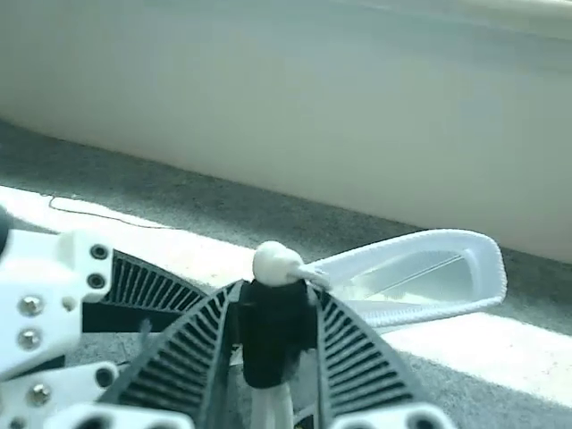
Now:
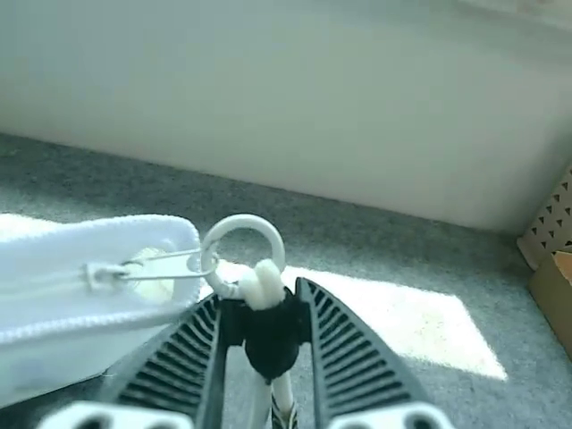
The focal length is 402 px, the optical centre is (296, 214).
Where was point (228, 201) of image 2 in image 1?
[352, 230]
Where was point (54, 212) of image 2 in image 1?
[212, 230]
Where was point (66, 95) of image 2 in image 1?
[226, 137]
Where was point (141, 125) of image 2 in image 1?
[282, 162]
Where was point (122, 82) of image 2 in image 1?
[271, 127]
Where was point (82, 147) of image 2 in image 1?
[233, 180]
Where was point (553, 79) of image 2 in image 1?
out of view
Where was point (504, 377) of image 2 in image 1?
out of view
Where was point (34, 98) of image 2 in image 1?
[202, 140]
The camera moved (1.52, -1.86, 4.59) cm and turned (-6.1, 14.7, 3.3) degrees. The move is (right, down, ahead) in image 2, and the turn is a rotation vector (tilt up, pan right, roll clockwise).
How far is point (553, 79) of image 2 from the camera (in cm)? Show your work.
Same point in image 1: out of view, so can't triangulate
Depth by eye ≈ 40.9 cm
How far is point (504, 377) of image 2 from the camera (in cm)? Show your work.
Same point in image 1: out of view, so can't triangulate
Depth by eye ≈ 33.4 cm
